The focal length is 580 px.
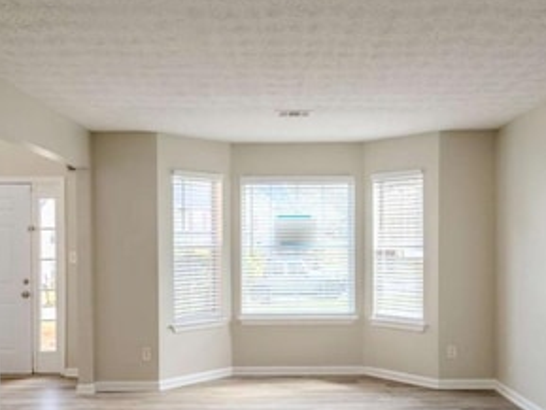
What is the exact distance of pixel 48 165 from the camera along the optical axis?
6119 millimetres

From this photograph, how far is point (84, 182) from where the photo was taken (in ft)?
17.5

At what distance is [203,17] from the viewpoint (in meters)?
2.77

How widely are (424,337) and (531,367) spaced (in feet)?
3.63

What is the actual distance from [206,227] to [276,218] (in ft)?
2.39

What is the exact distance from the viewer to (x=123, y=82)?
12.4 ft

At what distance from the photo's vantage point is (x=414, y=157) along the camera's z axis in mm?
5533

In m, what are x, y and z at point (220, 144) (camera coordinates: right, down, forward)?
(-0.53, -0.59, 5.93)

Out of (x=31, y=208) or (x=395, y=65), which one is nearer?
(x=395, y=65)

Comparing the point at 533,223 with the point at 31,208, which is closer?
the point at 533,223

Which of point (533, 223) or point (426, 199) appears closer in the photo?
point (533, 223)

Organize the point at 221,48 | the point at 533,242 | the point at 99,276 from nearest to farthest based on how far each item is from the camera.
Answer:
the point at 221,48, the point at 533,242, the point at 99,276

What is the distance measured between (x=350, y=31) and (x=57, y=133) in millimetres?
2667

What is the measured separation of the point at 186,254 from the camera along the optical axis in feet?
18.4

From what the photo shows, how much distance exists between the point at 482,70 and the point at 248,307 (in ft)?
11.2

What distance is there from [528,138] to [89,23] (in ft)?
11.2

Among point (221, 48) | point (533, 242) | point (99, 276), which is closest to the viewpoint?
point (221, 48)

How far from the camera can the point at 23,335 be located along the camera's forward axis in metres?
6.09

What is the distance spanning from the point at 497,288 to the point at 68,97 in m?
3.94

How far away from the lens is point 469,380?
5183 mm

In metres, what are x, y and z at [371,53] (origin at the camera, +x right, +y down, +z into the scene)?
(0.54, -0.82, 3.24)

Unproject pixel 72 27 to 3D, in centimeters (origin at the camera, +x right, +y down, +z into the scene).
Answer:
(-97, -85, 291)

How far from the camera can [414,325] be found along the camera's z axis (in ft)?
17.8
